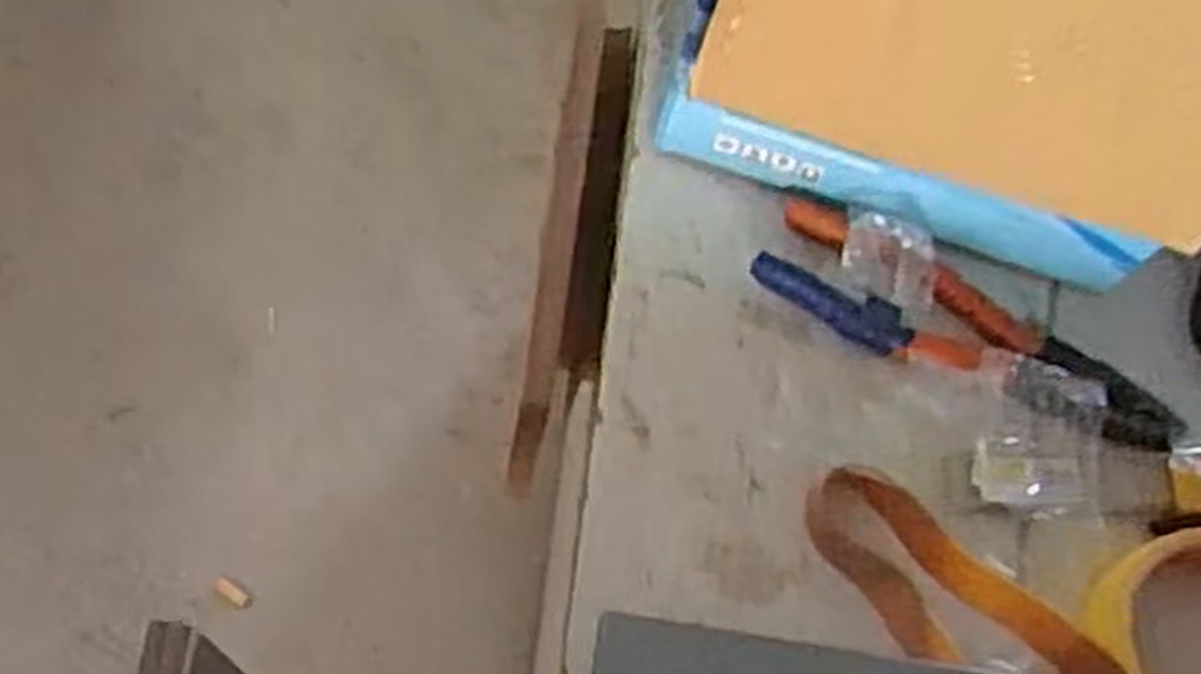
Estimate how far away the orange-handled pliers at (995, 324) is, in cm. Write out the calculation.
Edges: (793, 198), (1174, 447)
Physical span across the view ≈ 19.6 cm
Span in the image = √((1174 - 793)² + (447 - 198)²) = 455 px
Focal length ≈ 1220 px
Distance from the camera = focal length · physical span / span in the image = 1220 · 19.6 / 455 = 52.6 cm
